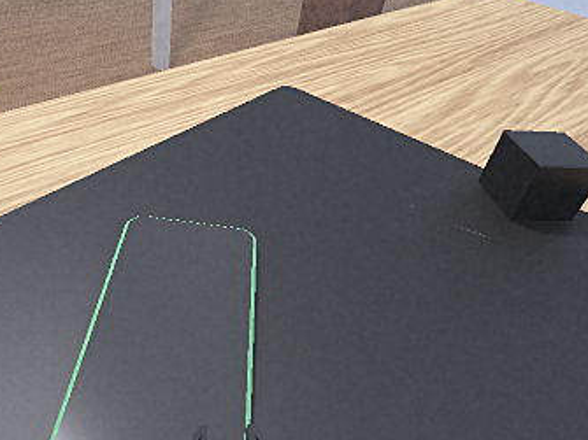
Input: Does the cube seen at <539, 176> appear deeper in the image than the phone seen at <160, 374>?
A. No
B. Yes
Output: B.
Input: depth check: the point at <120, 265> beyond the point at <344, 53>?
A. Yes
B. No
Output: B.
Input: The point at <232, 242> further away than the point at <183, 146>?
A. Yes
B. No
Output: B.
Input: From the viewpoint of this shot, is the point at <262, 246> under 60 centimeters away?
A. Yes
B. No
Output: A.
Input: Which is the far one, the point at <51, 428> or the point at <525, 172>?
A. the point at <525, 172>
B. the point at <51, 428>
Output: A.
Input: Any idea how far the cube seen at <539, 176> is from the point at <262, 246>?
A. 26 centimeters
B. 41 centimeters
C. 17 centimeters
Output: C.
